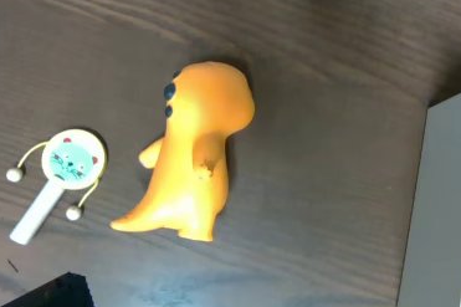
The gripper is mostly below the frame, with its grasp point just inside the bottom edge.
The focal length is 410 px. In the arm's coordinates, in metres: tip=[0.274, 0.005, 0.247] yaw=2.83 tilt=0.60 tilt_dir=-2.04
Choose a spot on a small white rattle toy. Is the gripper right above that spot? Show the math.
Small white rattle toy: pixel (75, 152)
Going straight down, the gripper lands at: (242, 233)
Offset right in the picture ≈ -0.140 m
Offset up in the picture ≈ 0.067 m
Picture right, in the arm's axes = (cos(yaw), sin(yaw)) = (cos(2.83), sin(2.83)) = (-0.952, 0.307)
Picture up, in the arm's axes = (-sin(yaw), cos(yaw)) = (-0.307, -0.952)
Move = offset right × picture right + offset up × picture up = -0.140 × (-0.952, 0.307) + 0.067 × (-0.307, -0.952) = (0.113, -0.107) m
Target = tip + move = (0.274, 0.005) + (0.113, -0.107) = (0.387, -0.102) m
Distance to move = √(0.113² + (-0.107)²) = 0.156 m
Lined up (within 0.02 m)? 0.156 ≥ 0.02, so no
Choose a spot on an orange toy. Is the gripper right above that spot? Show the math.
Orange toy: pixel (210, 111)
Going straight down, the gripper lands at: (242, 233)
Offset right in the picture ≈ -0.027 m
Offset up in the picture ≈ 0.092 m
Picture right, in the arm's axes = (cos(yaw), sin(yaw)) = (cos(2.83), sin(2.83)) = (-0.952, 0.307)
Picture up, in the arm's axes = (-sin(yaw), cos(yaw)) = (-0.307, -0.952)
Move = offset right × picture right + offset up × picture up = -0.027 × (-0.952, 0.307) + 0.092 × (-0.307, -0.952) = (-0.003, -0.096) m
Target = tip + move = (0.274, 0.005) + (-0.003, -0.096) = (0.271, -0.091) m
Distance to move = √((-0.003)² + (-0.096)²) = 0.096 m
Lined up (within 0.02 m)? 0.096 ≥ 0.02, so no
